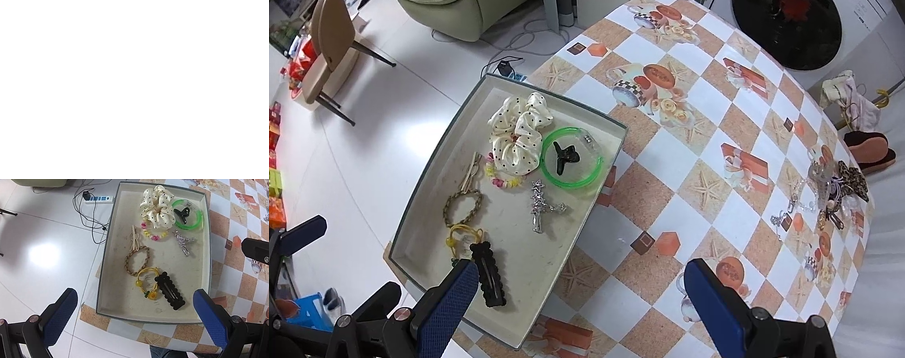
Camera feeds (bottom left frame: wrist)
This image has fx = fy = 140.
**Question:** depth of the black snap clip at [170, 290]
Measure in millimeters. A rough figure will do. Tell me briefly.
**Answer:** About 262 mm from the camera.

**Question:** Distance, the silver star clip at [183, 242] to the shallow grey tray at [110, 253] (millimeters)? A rough figure will do. Tell me briefly.
**Answer:** Around 158 mm.

**Question:** To pick up the black snap clip at [170, 290], how wide is it across (millimeters)? A rough figure will do. Tell me briefly.
**Answer:** Maybe 28 mm.

